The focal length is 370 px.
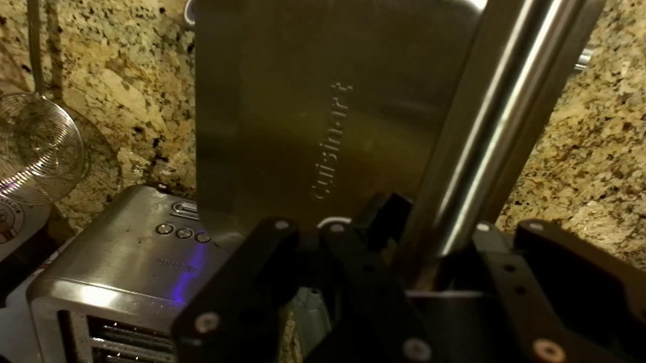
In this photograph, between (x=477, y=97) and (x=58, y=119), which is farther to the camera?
(x=58, y=119)

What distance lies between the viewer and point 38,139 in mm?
497

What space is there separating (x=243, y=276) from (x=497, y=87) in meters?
0.09

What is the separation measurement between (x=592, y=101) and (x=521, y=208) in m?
0.15

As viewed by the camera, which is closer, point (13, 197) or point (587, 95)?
point (587, 95)

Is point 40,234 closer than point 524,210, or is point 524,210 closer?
point 524,210

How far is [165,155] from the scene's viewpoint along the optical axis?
0.50 m

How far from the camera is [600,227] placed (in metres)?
0.51

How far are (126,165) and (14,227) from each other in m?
0.16

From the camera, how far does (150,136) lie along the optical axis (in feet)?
1.59

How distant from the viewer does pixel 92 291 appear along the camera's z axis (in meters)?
0.38

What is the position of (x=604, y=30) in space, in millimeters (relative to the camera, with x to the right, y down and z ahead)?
(291, -159, 386)

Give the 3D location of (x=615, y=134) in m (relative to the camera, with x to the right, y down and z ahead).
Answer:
(0.344, -0.056, 0.440)

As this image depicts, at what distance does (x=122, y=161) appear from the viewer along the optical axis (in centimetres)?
50.8

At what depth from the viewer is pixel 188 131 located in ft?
1.57

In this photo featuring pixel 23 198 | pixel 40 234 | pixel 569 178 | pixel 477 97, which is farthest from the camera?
pixel 40 234

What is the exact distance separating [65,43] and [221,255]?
308 mm

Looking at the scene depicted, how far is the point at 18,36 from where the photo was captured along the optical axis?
0.43 m

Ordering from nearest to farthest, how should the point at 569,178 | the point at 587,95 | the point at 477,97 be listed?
the point at 477,97, the point at 587,95, the point at 569,178

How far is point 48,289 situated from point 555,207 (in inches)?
23.74

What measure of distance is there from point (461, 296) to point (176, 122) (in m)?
0.45

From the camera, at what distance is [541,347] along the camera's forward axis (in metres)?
0.07

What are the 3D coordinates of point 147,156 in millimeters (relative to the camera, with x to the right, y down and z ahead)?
(-240, -36, 501)
